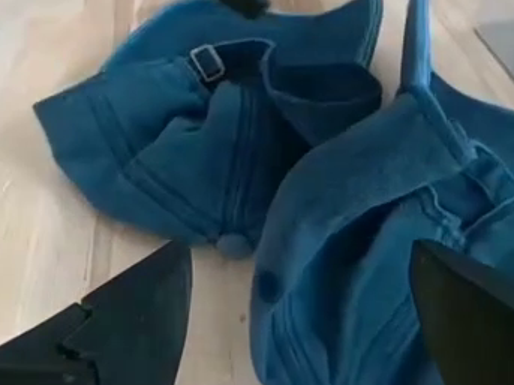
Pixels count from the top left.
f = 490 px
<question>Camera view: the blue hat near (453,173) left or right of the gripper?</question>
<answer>right</answer>
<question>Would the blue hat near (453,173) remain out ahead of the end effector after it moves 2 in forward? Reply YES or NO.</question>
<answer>NO</answer>
